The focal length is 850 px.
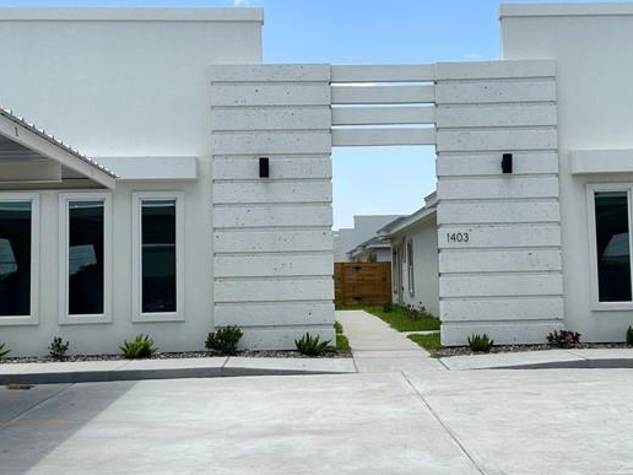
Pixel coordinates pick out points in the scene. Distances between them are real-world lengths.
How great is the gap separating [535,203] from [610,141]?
1.93 meters

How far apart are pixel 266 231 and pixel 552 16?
6.71m

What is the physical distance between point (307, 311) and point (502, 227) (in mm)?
3877

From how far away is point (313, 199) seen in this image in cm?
1550

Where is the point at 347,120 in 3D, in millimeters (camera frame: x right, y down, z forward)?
(583, -2148, 15705)

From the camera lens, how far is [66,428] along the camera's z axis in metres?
9.18

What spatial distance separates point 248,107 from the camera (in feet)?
51.2

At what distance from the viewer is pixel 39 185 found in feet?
42.6

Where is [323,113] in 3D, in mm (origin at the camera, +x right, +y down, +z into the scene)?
(130, -2267, 15606)

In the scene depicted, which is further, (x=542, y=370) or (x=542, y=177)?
(x=542, y=177)

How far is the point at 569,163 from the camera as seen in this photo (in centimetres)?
1567

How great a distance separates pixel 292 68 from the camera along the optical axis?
15.6 m

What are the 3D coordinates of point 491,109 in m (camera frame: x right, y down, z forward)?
(3.24, -2.36, 15.68)

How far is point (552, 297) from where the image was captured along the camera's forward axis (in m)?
15.4

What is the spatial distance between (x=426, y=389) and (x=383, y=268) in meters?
24.8

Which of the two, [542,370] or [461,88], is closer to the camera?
[542,370]

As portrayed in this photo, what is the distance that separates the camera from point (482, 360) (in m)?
13.9

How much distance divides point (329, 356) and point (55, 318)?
16.0 ft

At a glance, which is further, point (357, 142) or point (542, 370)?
point (357, 142)

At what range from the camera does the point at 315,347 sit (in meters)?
15.0

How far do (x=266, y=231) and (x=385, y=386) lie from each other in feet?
15.2
